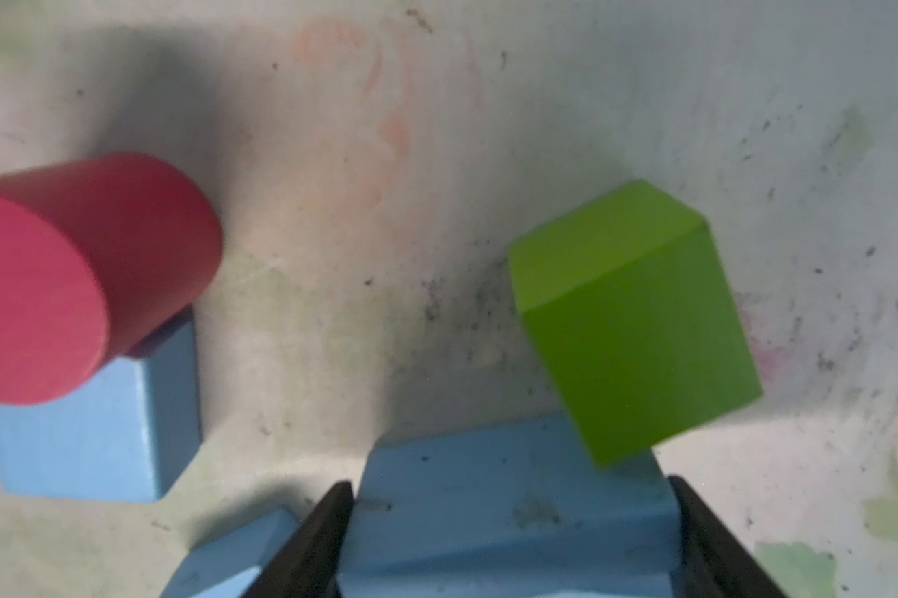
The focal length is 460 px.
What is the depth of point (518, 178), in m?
0.091
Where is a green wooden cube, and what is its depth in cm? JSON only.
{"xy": [630, 320], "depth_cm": 6.8}
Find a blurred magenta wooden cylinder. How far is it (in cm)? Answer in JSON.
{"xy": [13, 278], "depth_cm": 6.0}
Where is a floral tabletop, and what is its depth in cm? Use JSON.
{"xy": [544, 22], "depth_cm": 8.4}
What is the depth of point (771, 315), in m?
0.102
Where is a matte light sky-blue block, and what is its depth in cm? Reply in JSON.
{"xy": [510, 534], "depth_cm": 7.6}
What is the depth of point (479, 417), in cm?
10.5
